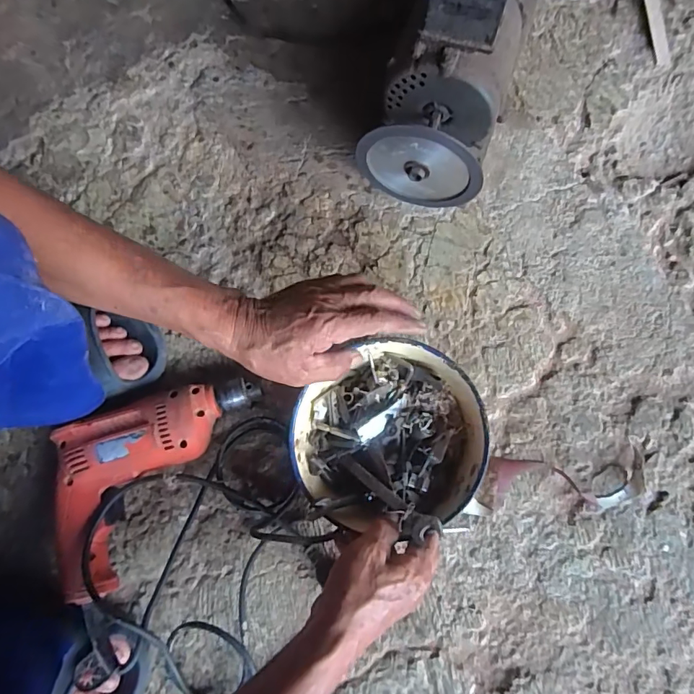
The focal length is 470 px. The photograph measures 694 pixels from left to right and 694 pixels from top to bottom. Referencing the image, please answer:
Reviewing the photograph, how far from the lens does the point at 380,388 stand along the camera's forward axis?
472 mm

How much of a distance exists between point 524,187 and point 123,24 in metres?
0.573

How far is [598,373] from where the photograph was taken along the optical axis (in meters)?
0.547

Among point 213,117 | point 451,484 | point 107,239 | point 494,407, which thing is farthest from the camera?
point 213,117

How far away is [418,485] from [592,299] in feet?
1.023

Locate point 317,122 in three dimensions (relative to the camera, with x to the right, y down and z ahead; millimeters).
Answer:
(-38, -285, 598)

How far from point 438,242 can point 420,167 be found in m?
0.139

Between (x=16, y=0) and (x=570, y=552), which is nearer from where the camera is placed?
(x=570, y=552)

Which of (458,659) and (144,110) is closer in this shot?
(458,659)

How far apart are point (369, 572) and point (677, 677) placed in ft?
1.171

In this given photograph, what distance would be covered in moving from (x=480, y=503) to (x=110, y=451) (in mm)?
384

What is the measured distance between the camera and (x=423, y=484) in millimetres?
452

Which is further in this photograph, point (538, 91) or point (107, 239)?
point (538, 91)

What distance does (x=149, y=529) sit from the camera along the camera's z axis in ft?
1.650

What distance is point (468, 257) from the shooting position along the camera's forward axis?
561mm

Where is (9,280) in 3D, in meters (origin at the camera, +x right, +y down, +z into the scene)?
(-0.141, -0.028, 0.197)

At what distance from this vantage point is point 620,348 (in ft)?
1.805

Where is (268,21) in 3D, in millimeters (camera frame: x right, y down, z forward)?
(-105, -432, 624)

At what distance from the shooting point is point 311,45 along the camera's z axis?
61.9 centimetres

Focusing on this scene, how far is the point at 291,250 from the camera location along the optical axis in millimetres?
566

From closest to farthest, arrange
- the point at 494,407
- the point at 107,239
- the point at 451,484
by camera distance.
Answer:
the point at 107,239
the point at 451,484
the point at 494,407

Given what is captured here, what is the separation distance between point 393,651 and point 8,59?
0.846 metres

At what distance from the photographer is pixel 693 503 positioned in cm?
50.4
